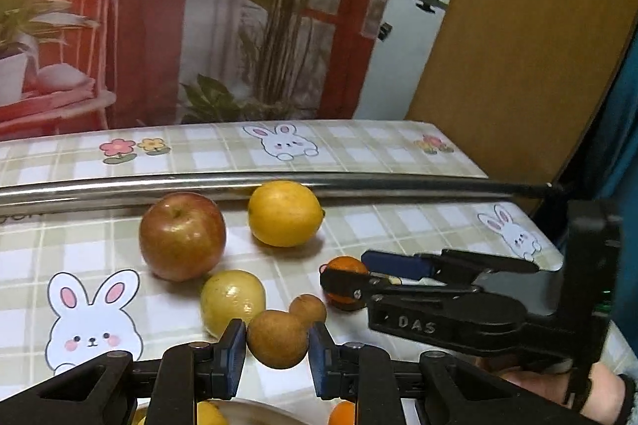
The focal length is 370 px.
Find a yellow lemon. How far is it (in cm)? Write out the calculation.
Position in the image: (285, 215)
Edges: (248, 213), (324, 213)
Span in pixels = 324 − 248 = 76 px
Real span ≈ 6.3 cm
Depth = focal length × real span / span in pixels = 370 × 6.3 / 76 = 30.7 cm
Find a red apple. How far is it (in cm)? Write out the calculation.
Position in the image: (183, 230)
Edges: (182, 192), (182, 280)
Span in pixels = 280 − 192 = 88 px
Real span ≈ 6.3 cm
Depth = focal length × real span / span in pixels = 370 × 6.3 / 88 = 26.5 cm
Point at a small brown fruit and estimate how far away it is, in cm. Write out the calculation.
Position in the image: (277, 342)
Edges: (274, 368), (281, 311)
Span in pixels = √((281 − 274)² + (368 − 311)²) = 57 px
Real span ≈ 2.4 cm
Depth = focal length × real span / span in pixels = 370 × 2.4 / 57 = 15.6 cm
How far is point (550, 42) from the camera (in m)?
0.410
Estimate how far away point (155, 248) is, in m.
0.242
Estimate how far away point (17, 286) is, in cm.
23.9
